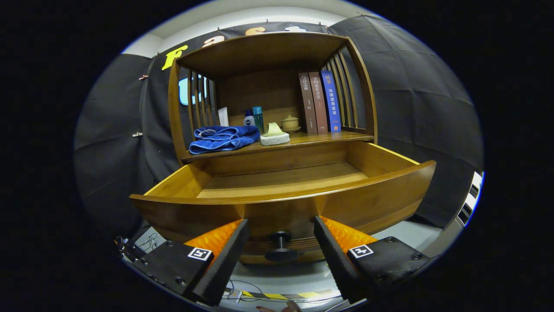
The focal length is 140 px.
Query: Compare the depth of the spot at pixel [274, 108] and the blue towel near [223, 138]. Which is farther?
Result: The spot at pixel [274, 108], by depth.
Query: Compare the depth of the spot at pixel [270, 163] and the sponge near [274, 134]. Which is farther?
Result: The spot at pixel [270, 163], by depth.
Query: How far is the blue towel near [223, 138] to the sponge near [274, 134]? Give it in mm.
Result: Approximately 143 millimeters.
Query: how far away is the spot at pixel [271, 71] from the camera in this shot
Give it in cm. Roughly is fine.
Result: It's about 54 centimeters away.
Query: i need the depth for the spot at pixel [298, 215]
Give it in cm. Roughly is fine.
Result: About 13 centimeters.
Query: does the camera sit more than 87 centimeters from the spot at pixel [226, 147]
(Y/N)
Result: N
